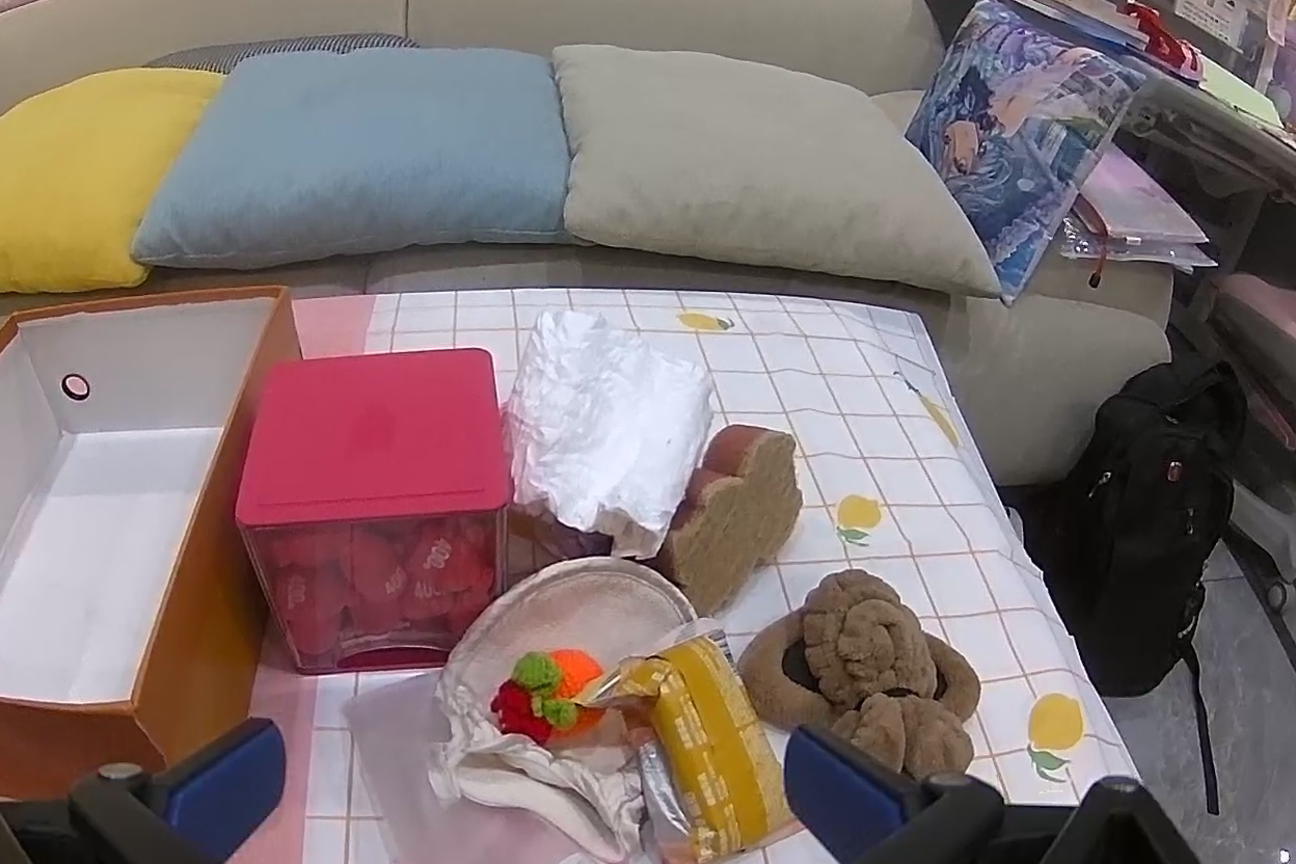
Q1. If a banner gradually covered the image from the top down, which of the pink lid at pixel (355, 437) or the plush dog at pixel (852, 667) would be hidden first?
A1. the pink lid

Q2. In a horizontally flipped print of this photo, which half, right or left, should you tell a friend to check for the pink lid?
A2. right

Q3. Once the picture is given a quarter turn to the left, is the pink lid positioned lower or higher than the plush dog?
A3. lower

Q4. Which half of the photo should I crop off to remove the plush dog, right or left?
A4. right

